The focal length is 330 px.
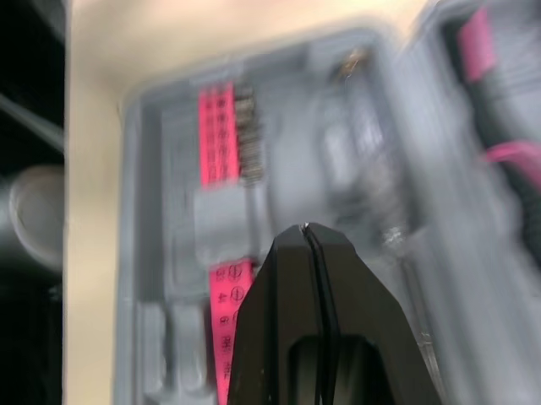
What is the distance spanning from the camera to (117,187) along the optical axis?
0.158 metres

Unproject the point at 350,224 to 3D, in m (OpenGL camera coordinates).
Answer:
(0.028, -0.007, -0.117)

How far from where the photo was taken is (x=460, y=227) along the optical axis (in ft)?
0.338

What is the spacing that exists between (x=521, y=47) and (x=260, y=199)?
112 millimetres

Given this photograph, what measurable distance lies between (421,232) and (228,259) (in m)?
0.065

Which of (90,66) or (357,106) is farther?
(90,66)

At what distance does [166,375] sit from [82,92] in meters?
0.160

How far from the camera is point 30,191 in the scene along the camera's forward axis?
9.38 inches

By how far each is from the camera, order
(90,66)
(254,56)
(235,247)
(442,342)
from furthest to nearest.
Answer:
(90,66)
(254,56)
(235,247)
(442,342)

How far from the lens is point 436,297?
10.0 cm

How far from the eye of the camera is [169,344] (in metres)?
0.117

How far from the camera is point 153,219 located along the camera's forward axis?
0.446 ft

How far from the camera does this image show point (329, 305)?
0.203 feet

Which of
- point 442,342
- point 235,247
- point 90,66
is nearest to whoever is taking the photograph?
point 442,342

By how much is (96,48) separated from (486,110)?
0.206 m

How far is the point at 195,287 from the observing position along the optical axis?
0.126 m

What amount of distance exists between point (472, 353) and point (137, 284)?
0.111m

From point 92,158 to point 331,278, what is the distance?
0.490ft

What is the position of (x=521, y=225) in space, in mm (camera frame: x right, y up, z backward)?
(76, -6, -101)

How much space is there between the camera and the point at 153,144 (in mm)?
148

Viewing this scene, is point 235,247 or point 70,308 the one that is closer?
point 235,247

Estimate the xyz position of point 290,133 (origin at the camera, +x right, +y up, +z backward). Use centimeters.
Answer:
(0.8, 2.9, -13.5)
